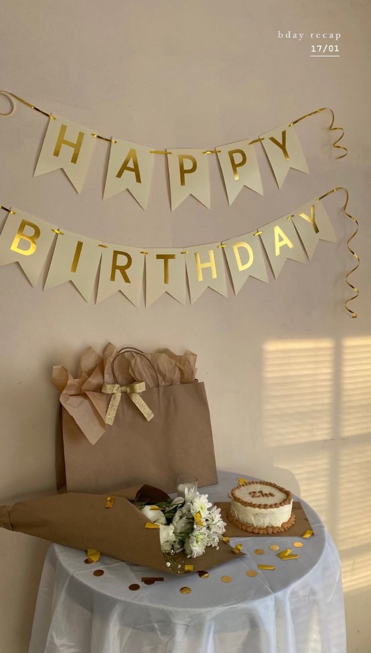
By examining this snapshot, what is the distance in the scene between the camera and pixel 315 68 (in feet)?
5.91

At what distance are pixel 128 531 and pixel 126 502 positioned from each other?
65 millimetres

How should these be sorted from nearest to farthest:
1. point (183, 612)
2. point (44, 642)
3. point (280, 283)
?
point (183, 612), point (44, 642), point (280, 283)

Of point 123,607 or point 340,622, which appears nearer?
point 123,607

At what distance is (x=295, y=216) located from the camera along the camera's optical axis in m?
1.80

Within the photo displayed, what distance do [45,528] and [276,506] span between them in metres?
0.54

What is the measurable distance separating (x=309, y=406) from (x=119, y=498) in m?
0.90

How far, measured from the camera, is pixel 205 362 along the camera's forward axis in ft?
5.62

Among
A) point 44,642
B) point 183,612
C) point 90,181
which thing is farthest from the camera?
point 90,181

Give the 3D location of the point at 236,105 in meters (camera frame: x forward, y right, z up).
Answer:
(1.68, 0.16, 0.69)

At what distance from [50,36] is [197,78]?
441 mm

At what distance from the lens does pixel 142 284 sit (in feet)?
5.28

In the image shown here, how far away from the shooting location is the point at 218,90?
1.66m

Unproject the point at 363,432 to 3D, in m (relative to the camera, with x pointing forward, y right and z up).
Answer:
(2.02, 0.66, -0.39)

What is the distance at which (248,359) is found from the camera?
5.83ft

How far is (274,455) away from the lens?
6.06ft

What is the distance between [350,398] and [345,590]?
696 millimetres

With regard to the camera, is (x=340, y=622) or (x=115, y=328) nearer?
(x=340, y=622)

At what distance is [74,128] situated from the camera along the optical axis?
1.48 m

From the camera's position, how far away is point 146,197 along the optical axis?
62.5 inches

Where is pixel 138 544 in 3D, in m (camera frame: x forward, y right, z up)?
(1.15, -0.10, -0.46)

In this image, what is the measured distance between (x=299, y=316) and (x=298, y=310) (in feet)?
0.07

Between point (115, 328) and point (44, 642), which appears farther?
point (115, 328)
